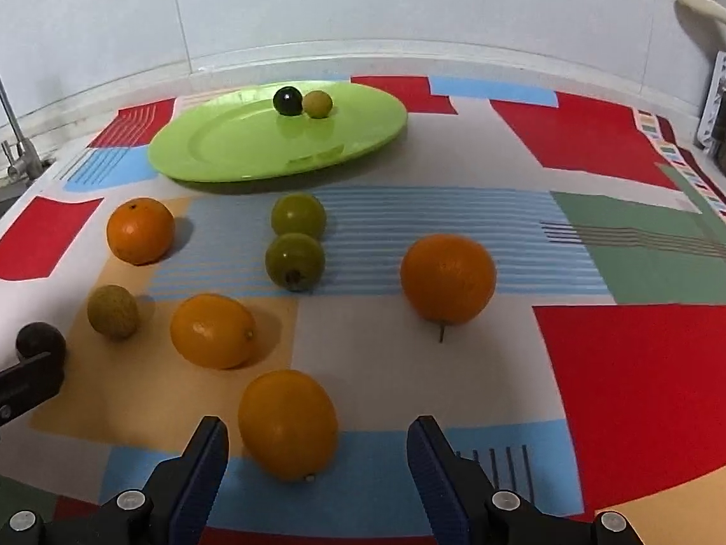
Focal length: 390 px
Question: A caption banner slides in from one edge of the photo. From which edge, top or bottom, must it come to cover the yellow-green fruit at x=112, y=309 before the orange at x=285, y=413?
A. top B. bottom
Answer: A.

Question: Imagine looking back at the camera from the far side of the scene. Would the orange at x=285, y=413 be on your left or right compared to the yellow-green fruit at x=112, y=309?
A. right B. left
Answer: B.

